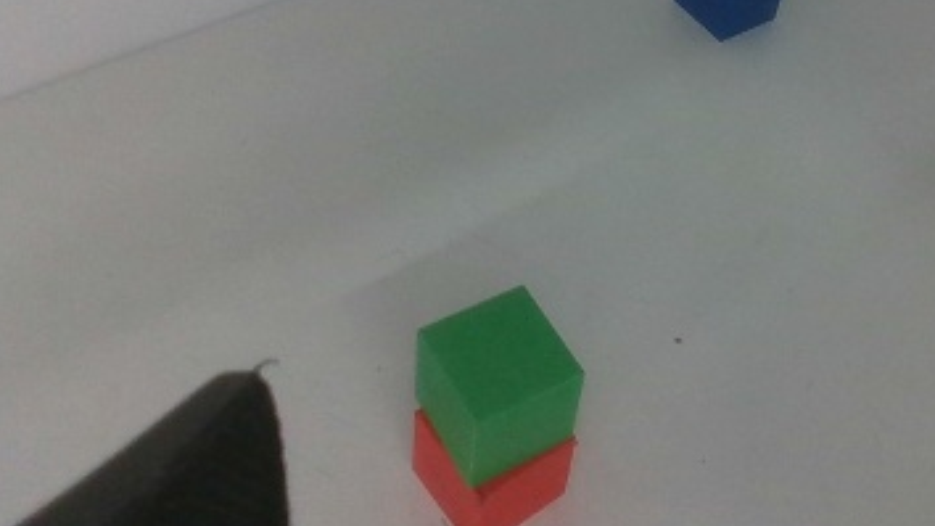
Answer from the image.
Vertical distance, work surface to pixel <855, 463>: 0.0 cm
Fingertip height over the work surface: 40.3 cm
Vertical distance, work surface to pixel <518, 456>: 6.7 cm
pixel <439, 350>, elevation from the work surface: 11.4 cm
